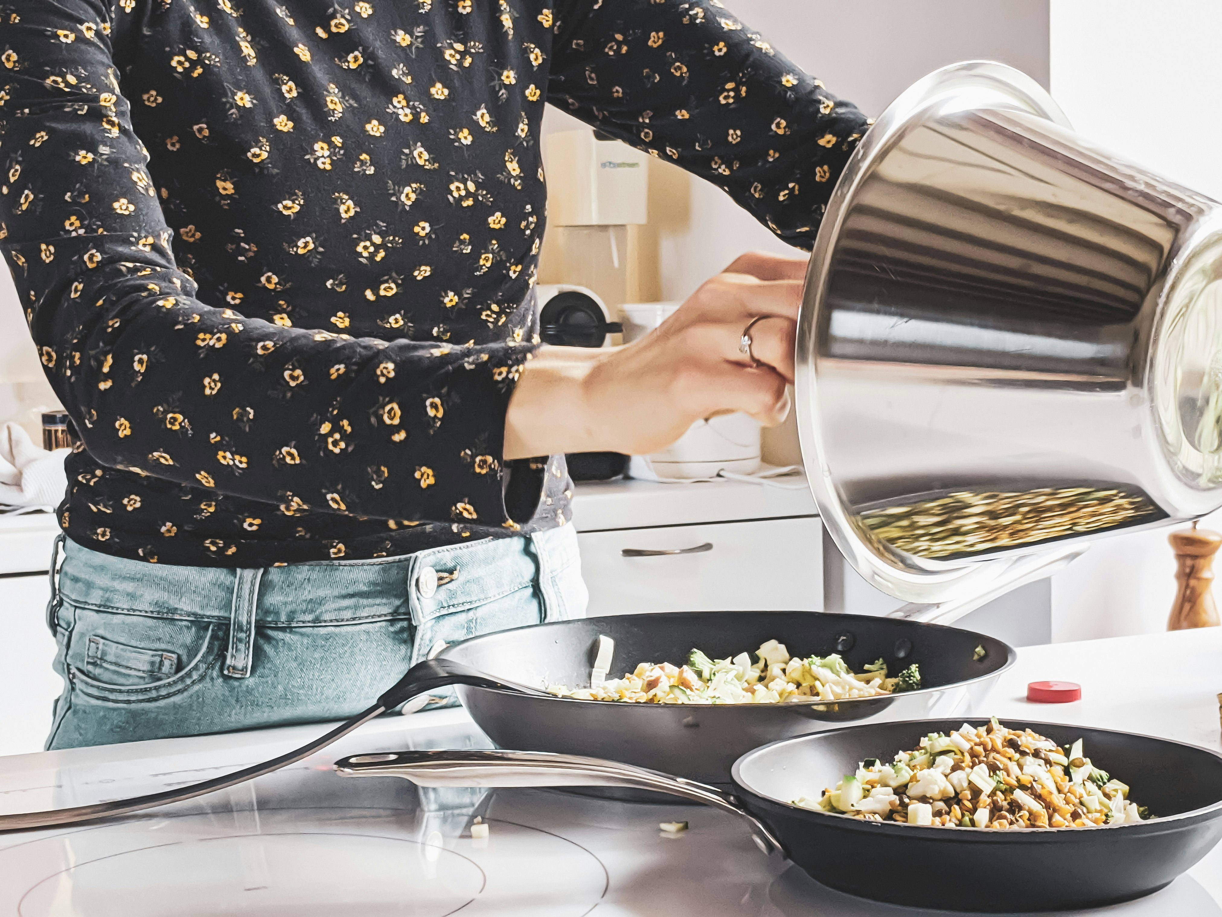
The estimated length of the jeans belt loop at column 242, row 622 is 0.07 metres.
Between the frying pan handle at column 544, row 775 and the denim waistband, the physically larger object is the denim waistband.
Between the denim waistband and the frying pan handle at column 544, row 775, the object deeper in the scene is the denim waistband.
